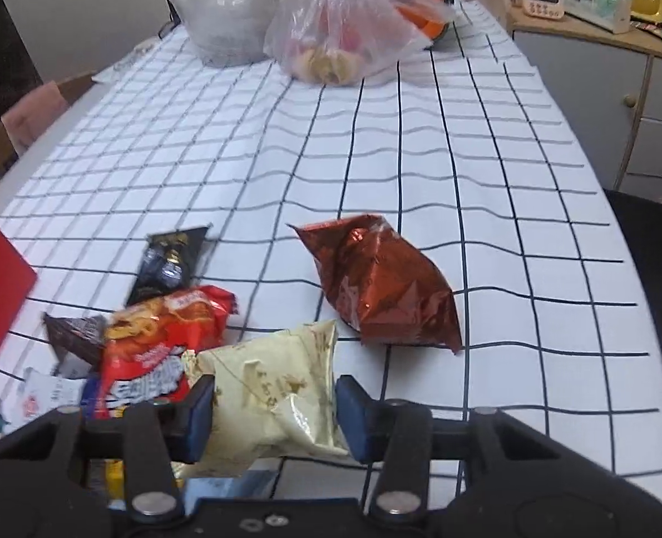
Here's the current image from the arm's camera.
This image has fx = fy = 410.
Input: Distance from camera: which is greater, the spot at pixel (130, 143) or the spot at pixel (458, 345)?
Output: spot at pixel (130, 143)
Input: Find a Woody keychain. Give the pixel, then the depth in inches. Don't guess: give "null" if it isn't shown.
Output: null
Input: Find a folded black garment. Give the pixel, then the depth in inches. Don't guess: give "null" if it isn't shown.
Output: null
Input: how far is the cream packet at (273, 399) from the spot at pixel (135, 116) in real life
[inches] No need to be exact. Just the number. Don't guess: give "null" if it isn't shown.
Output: 21
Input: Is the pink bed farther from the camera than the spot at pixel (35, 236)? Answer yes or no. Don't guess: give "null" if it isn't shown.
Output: null
